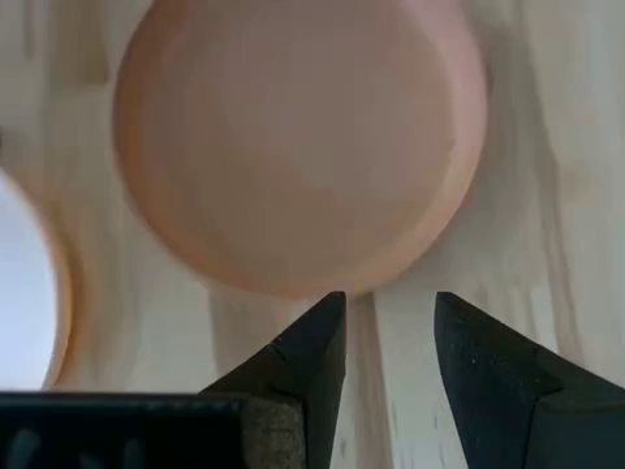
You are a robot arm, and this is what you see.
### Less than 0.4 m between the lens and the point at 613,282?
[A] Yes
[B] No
A

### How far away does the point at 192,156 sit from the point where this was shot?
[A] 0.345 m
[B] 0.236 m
B

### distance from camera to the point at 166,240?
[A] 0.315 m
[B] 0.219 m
B

